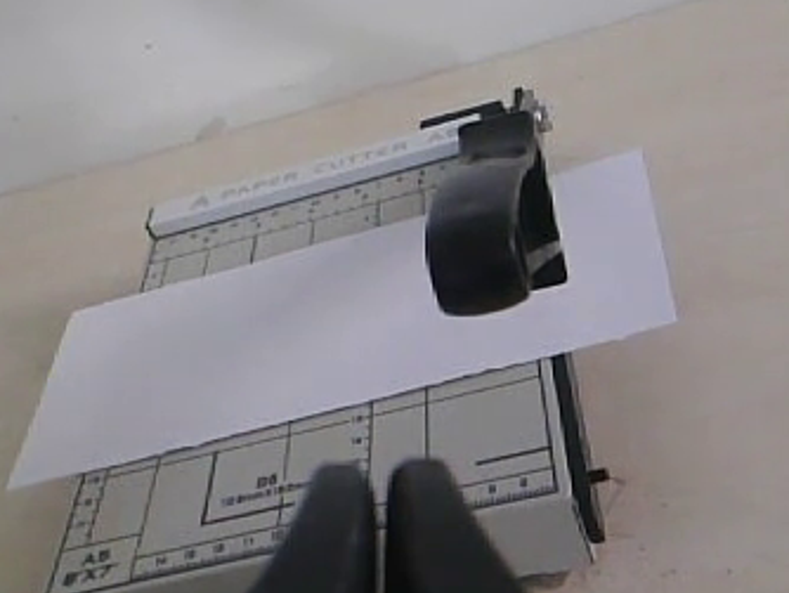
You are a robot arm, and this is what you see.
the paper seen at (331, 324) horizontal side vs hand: left
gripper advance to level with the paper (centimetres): 30.4
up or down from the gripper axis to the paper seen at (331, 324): down
